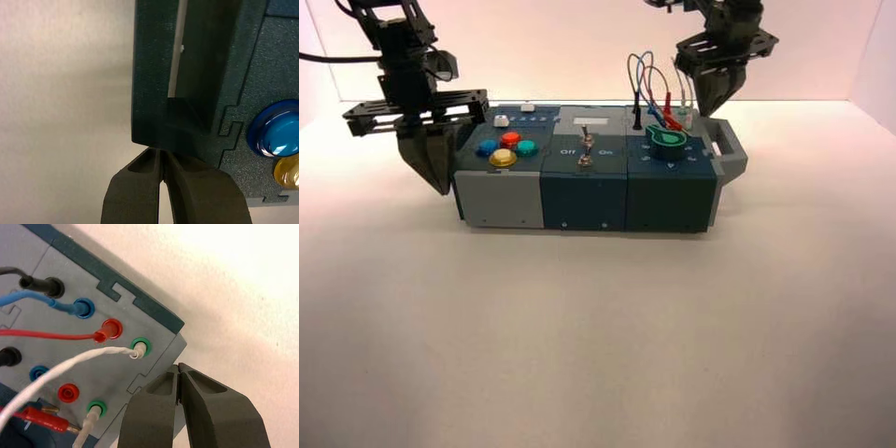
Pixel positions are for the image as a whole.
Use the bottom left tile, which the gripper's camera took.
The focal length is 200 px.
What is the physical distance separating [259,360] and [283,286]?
0.085m

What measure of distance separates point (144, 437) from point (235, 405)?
3.7cm

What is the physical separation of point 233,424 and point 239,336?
0.530ft

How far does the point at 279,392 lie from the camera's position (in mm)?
219

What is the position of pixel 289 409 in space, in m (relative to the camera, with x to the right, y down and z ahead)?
(0.167, 0.088, 0.222)

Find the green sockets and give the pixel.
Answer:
[139, 346]

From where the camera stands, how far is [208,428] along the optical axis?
2.81 inches

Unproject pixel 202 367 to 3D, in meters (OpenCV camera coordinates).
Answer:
(0.060, 0.036, 0.219)

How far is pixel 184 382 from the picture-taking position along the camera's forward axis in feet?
0.366

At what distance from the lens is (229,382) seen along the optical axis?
8.68 inches

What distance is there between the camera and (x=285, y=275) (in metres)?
0.195

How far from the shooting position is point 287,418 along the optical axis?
22.4cm

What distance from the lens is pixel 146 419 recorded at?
71 mm

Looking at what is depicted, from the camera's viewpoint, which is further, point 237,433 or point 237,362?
point 237,362

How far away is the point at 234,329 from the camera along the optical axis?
0.687 ft

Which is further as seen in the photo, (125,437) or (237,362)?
(237,362)

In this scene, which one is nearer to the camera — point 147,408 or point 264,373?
point 147,408
